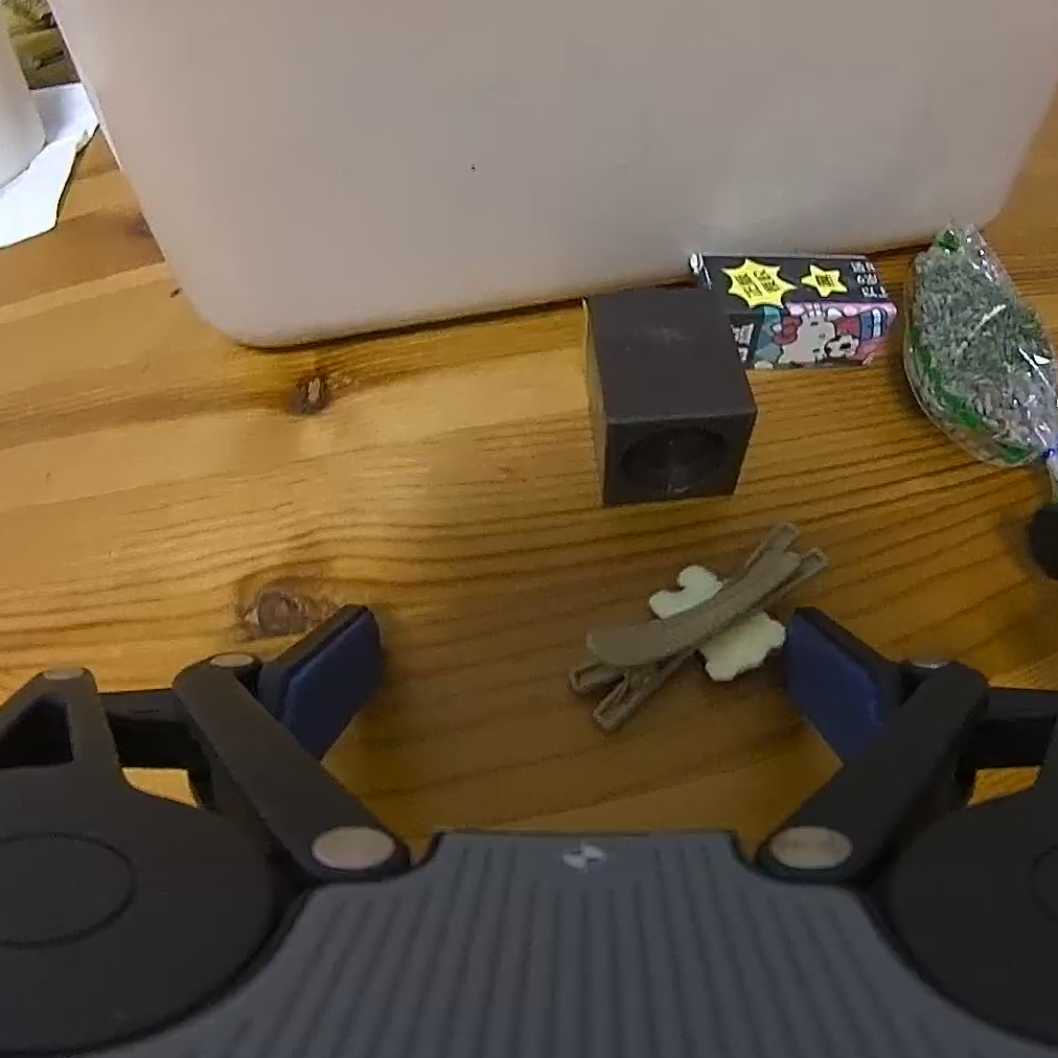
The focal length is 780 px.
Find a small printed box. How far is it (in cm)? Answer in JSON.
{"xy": [794, 311], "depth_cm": 19.1}
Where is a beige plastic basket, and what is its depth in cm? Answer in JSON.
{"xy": [422, 66], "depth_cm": 14.0}
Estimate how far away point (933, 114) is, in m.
0.18
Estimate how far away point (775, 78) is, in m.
0.16
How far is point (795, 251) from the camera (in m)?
0.22
